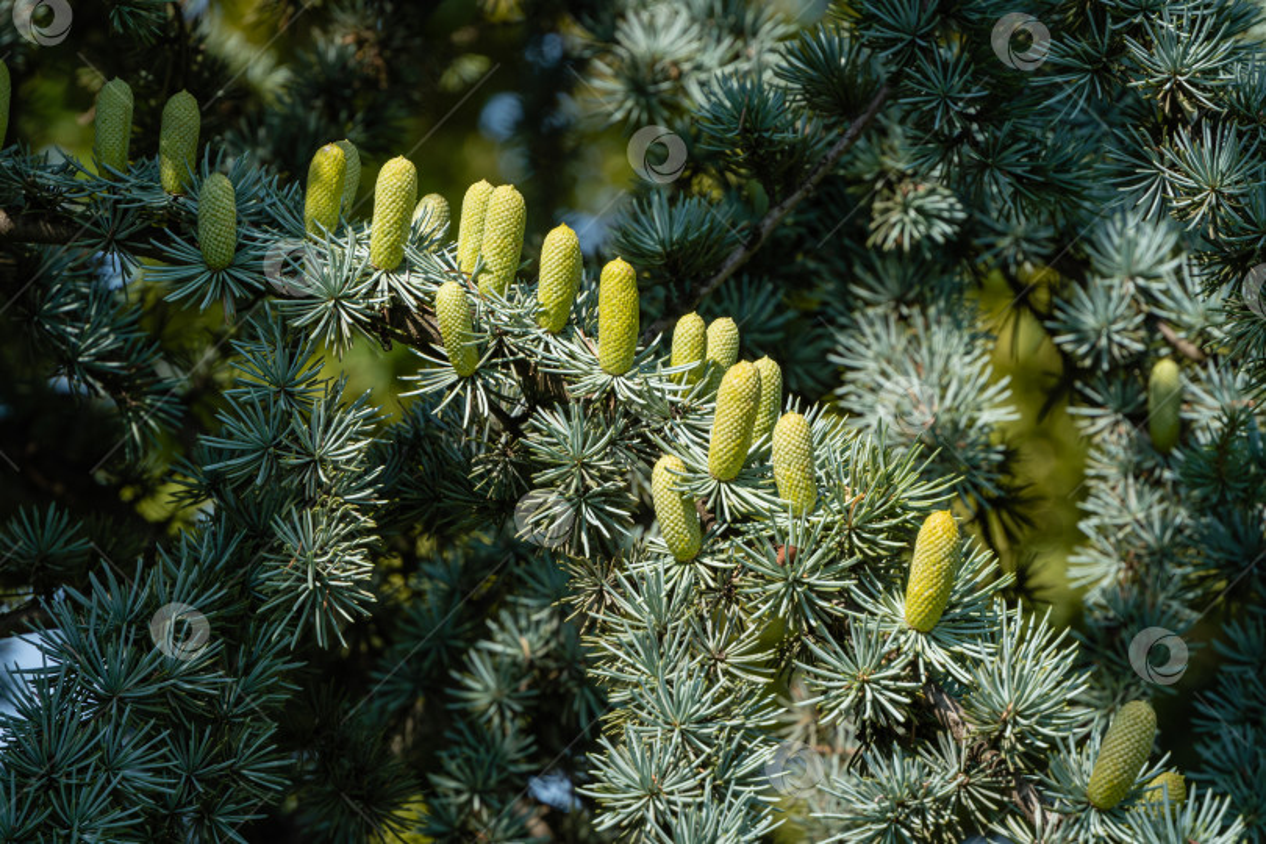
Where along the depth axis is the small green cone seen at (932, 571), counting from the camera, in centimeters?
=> About 55.1 centimeters.
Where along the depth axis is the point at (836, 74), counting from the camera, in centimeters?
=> About 73.5 centimeters.
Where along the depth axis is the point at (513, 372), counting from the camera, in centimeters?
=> About 61.5 centimeters.
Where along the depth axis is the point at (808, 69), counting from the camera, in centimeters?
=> About 74.7 centimeters.
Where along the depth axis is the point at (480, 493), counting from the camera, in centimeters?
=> About 66.6 centimeters.
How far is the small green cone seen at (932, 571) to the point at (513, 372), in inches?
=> About 6.7 inches.
